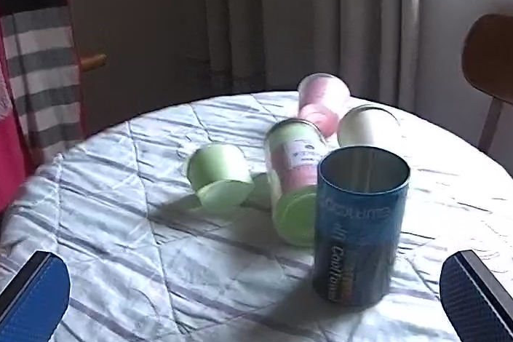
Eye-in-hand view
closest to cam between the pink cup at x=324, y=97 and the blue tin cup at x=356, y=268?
blue tin cup
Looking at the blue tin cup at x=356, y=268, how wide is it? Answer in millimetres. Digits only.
58
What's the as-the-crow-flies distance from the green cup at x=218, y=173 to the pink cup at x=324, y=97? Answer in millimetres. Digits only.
192
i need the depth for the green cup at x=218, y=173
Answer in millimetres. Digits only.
417
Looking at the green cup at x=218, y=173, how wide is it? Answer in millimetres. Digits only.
59
